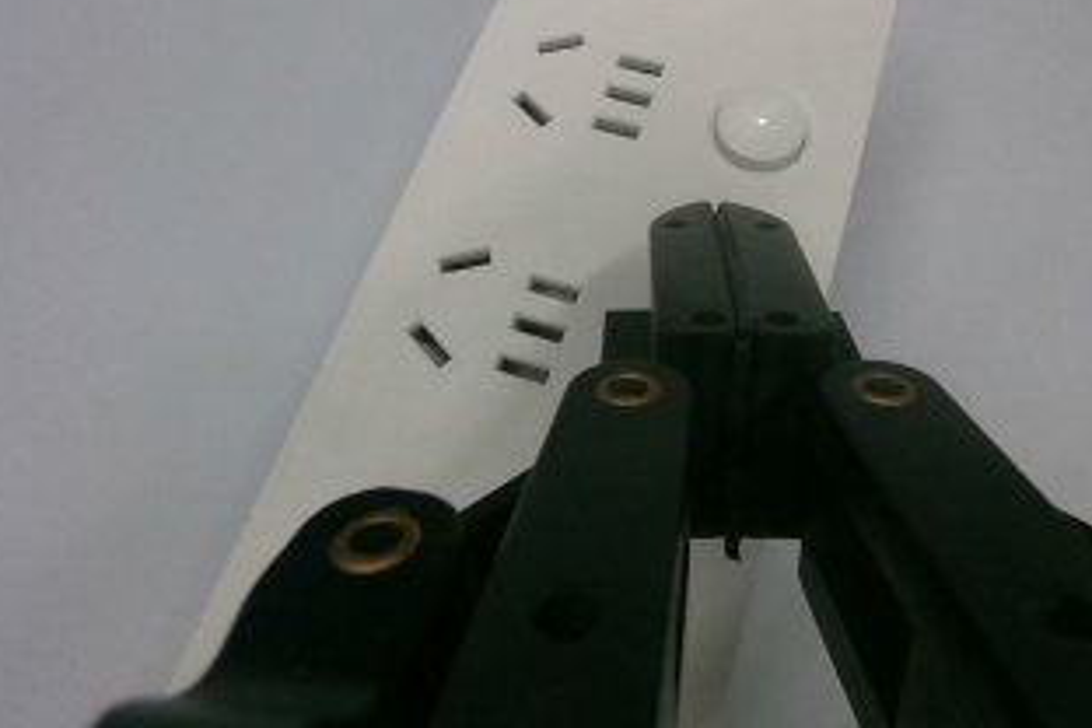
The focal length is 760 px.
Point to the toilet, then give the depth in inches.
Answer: I don't see a toilet.
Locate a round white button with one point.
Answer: x=761, y=127
